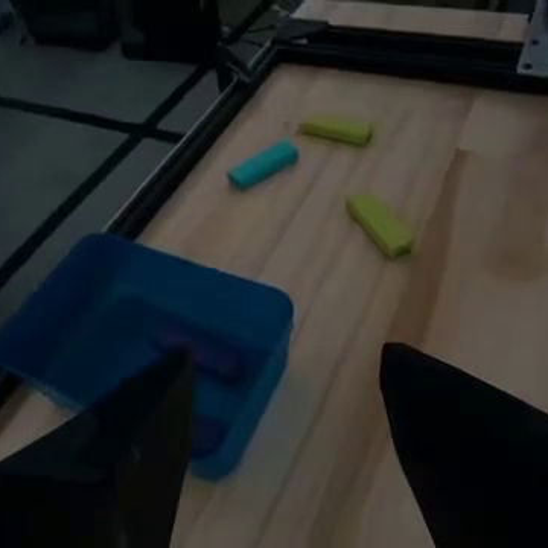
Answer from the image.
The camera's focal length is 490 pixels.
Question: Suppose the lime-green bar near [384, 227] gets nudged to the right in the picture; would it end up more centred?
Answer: no

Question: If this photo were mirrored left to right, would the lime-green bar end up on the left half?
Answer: yes

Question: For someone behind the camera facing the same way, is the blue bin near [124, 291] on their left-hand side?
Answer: yes

